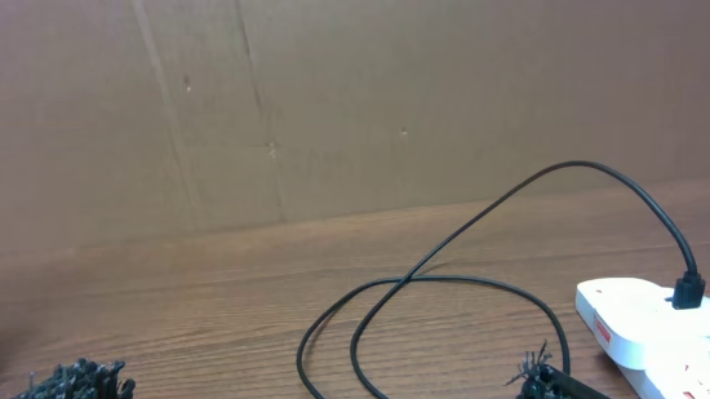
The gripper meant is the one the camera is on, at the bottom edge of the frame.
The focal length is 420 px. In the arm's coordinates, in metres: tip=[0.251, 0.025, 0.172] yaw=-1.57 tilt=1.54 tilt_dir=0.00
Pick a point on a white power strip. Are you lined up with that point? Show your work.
White power strip: at (665, 342)
Going straight down, the gripper lands: below the picture
Gap right in the picture ≈ 0.192 m
Gap up in the picture ≈ 0.133 m
Picture right, in the arm's axes = (cos(yaw), sin(yaw)) = (cos(-1.57), sin(-1.57)) = (0.001, -1.000)
Picture up, in the arm's axes = (-sin(yaw), cos(yaw)) = (1.000, 0.001)
Move = gap right × picture right + gap up × picture up = 0.192 × (0.001, -1.000) + 0.133 × (1.000, 0.001) = (0.133, -0.192) m
New position = tip + move = (0.251, 0.025) + (0.133, -0.192) = (0.384, -0.167) m
Distance to move = √(0.133² + (-0.192)²) = 0.234 m
Lined up (within 0.02 m)? 0.234 ≥ 0.02, so no
